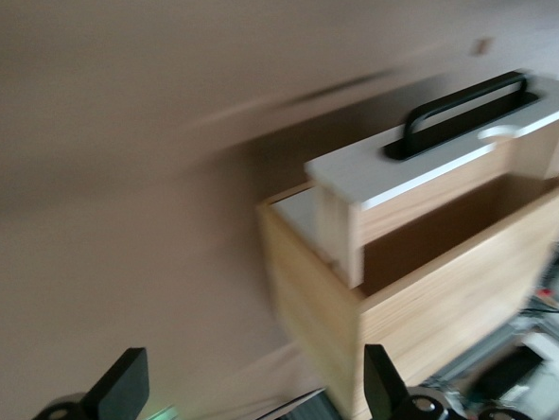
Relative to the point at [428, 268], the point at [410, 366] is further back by 3.9 inches.
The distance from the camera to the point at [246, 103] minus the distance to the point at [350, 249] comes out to 2.7 inches.
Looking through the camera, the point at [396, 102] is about 19.6 inches away.
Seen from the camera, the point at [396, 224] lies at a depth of 16.9 inches.
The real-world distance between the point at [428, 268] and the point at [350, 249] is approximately 3.8 inches.
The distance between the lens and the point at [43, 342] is 16.2 inches.
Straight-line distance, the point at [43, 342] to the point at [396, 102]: 20.8 inches.
